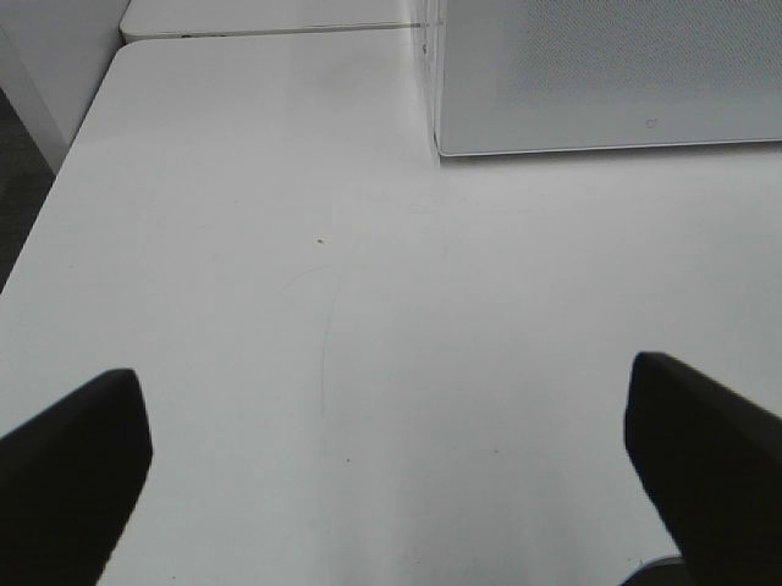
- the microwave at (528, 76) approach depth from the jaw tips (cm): 39.9
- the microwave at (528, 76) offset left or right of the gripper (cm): 11.7 to the right
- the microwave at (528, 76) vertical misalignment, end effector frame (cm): 4.3 up
